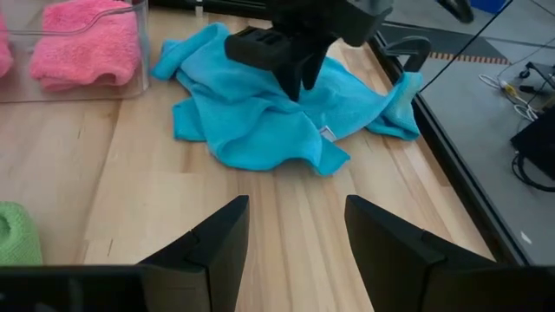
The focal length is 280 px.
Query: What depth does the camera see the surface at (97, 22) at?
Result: 33.9 centimeters
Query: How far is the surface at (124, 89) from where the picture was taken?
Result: 31.3 centimeters
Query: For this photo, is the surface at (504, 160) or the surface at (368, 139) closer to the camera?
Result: The surface at (368, 139)
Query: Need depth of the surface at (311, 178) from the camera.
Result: 30.6 centimeters
